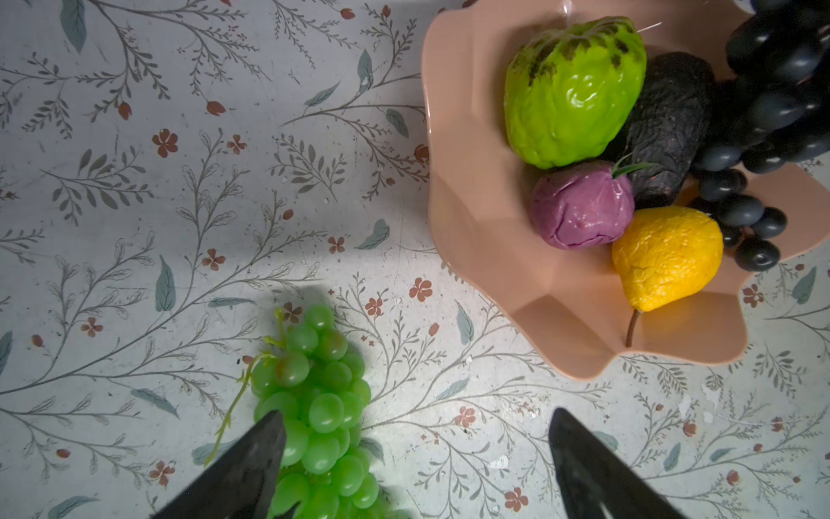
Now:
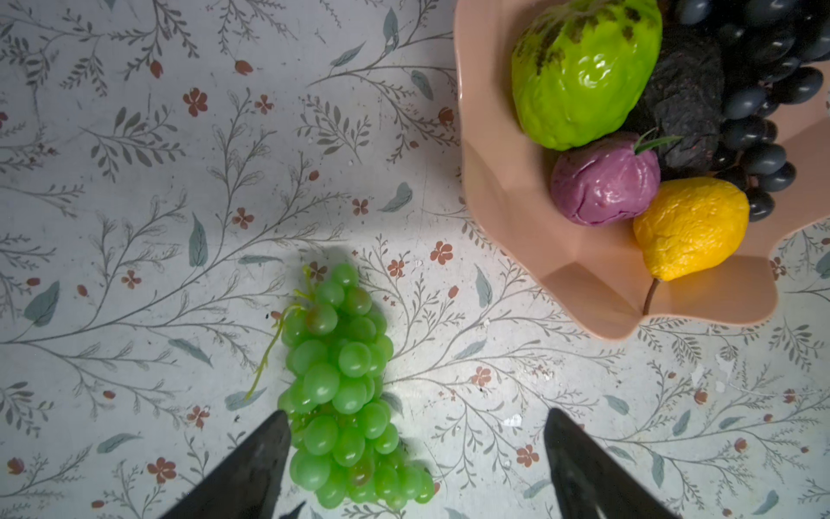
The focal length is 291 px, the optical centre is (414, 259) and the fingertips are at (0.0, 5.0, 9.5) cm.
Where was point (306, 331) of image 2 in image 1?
[275, 383]
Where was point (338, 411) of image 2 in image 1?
[308, 470]
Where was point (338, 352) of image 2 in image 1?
[308, 405]
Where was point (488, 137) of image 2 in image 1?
[461, 168]
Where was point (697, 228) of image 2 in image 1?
[670, 259]
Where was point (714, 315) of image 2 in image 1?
[685, 353]
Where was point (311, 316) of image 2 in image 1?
[281, 366]
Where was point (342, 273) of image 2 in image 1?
[316, 316]
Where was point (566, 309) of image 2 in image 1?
[537, 347]
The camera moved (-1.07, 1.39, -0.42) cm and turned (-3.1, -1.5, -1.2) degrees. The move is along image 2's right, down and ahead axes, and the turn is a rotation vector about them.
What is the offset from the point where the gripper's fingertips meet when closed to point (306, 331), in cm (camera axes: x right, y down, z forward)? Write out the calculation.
Same point in image 1: (275, 383)
Lens distortion: small, but non-square pixels can throw off triangulation
Estimated depth ≈ 17.1 cm
Right of the camera ≈ -6.4 cm
Down from the camera ≈ 4.0 cm
From the fingertips = (right, down, depth) - fingertips = (-6.4, 4.0, 17.1) - (0.0, 5.0, 9.5) = (-6.4, -1.0, 7.6) cm
Would closing now pinch that exact spot? no
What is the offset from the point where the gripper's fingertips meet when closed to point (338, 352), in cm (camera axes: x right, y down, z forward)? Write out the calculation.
Same point in image 1: (308, 405)
Lens distortion: small, but non-square pixels can throw off triangulation
Estimated depth ≈ 16.7 cm
Right of the camera ≈ -4.4 cm
Down from the camera ≈ 5.0 cm
From the fingertips = (right, down, depth) - fingertips = (-4.4, 5.0, 16.7) - (0.0, 5.0, 9.5) = (-4.4, 0.0, 7.2) cm
Would closing now pinch that exact spot? no
